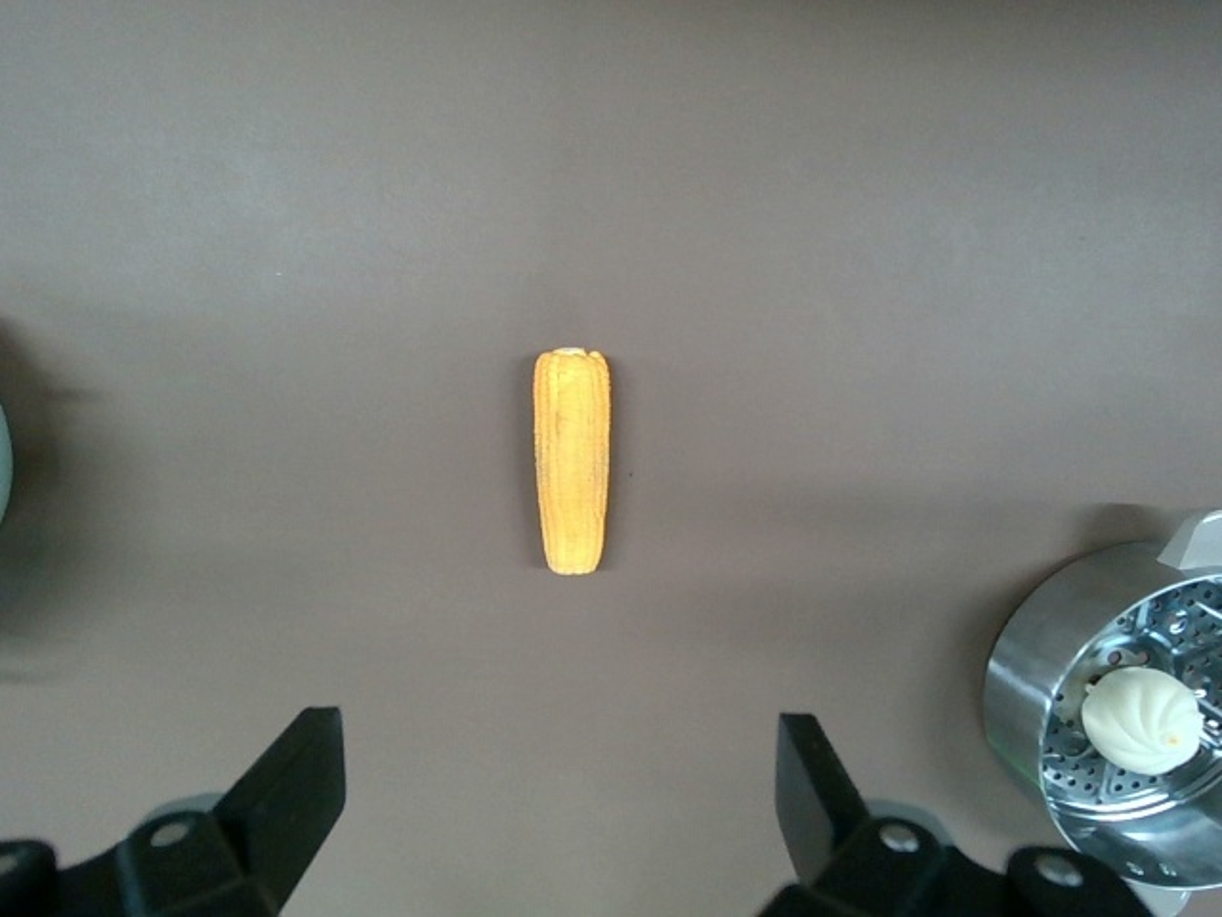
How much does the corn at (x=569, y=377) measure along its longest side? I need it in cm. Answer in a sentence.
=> The true length of the corn at (x=569, y=377), not its pixel size, is 15.4cm.
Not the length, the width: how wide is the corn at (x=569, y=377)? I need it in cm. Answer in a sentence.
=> The corn at (x=569, y=377) is roughly 4.7cm across.
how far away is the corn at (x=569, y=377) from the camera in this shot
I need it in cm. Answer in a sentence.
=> The corn at (x=569, y=377) lies at roughly 47.9cm from the camera.
